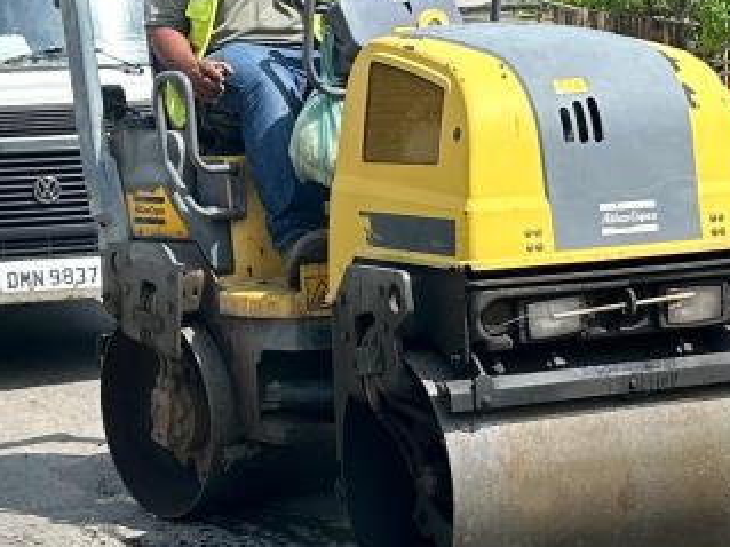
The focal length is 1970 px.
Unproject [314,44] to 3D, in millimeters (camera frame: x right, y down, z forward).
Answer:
(-150, -680, 5837)

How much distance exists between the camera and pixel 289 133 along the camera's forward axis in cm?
578

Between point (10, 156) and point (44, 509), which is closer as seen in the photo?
point (44, 509)

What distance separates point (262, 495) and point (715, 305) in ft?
6.18

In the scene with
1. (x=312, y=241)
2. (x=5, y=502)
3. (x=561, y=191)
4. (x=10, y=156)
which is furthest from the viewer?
(x=10, y=156)

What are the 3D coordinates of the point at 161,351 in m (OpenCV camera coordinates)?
(-0.61, 0.23, 5.92)

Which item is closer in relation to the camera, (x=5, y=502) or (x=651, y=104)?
(x=651, y=104)

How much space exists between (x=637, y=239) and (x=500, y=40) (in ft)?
2.11

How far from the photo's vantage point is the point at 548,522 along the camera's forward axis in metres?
4.83

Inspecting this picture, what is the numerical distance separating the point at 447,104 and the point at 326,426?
1.21 m

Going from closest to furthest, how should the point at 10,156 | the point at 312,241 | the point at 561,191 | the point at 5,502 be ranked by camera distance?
the point at 561,191 → the point at 312,241 → the point at 5,502 → the point at 10,156

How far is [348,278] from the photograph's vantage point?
16.9ft

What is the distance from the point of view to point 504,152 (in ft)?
15.6

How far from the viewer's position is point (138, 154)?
250 inches

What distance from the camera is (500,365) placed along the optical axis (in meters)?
4.81

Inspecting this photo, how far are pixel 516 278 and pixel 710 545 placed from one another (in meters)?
0.96

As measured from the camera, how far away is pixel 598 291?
16.1ft

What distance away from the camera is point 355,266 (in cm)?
513

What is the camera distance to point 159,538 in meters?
6.14

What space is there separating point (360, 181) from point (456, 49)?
46 centimetres

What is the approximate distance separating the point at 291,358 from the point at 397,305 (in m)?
0.84

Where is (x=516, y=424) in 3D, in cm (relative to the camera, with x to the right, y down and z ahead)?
(37, 37, 478)

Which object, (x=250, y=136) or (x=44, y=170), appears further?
(x=44, y=170)
